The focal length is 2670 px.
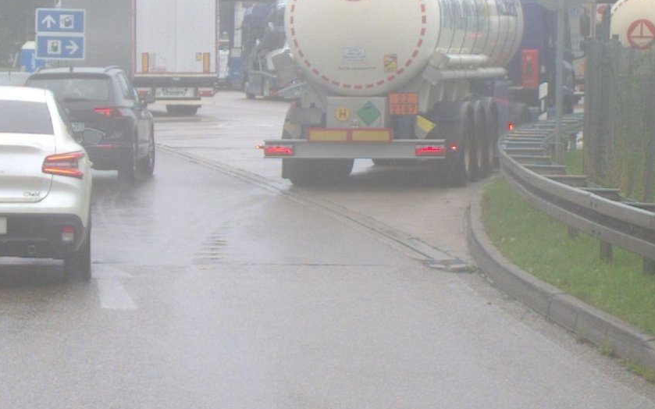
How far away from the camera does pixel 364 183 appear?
3518 cm

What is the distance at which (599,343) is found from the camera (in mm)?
16655

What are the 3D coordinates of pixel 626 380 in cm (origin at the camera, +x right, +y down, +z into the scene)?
(166, 97, 1497)

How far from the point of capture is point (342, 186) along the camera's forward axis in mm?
35132

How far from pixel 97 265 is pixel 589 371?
5397 mm

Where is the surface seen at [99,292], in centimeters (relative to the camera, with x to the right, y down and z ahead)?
(-167, 64, 1959)

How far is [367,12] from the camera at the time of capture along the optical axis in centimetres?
3519

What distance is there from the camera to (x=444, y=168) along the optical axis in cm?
3518

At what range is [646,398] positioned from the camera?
14.8m

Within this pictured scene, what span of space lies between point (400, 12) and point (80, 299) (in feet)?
54.3

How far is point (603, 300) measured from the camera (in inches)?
715

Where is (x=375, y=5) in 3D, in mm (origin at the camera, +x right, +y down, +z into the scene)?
(633, -2584, 35113)

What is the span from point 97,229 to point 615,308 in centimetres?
402

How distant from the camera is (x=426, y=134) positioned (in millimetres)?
35121

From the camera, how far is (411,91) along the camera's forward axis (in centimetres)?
3493

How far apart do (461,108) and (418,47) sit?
3.26ft

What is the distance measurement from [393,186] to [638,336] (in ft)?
63.4
